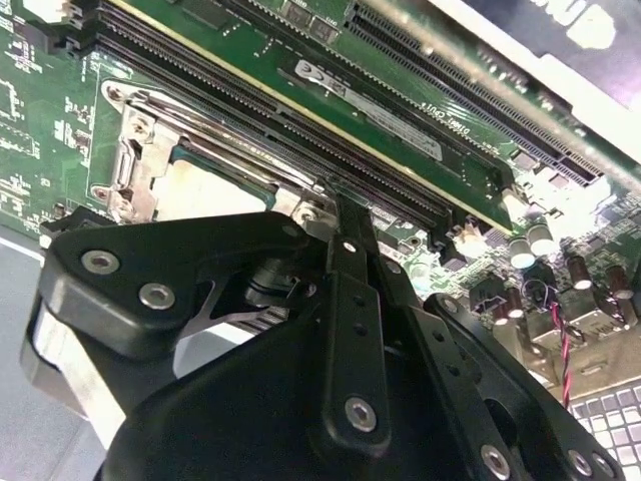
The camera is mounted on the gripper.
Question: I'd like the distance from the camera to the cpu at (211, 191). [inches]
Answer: 6.2

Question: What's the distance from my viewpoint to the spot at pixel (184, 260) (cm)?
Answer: 8.2

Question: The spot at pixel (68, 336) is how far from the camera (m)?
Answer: 0.069

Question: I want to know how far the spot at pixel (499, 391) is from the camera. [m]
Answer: 0.097

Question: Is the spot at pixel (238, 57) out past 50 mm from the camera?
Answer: yes

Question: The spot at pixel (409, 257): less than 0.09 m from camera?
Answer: no

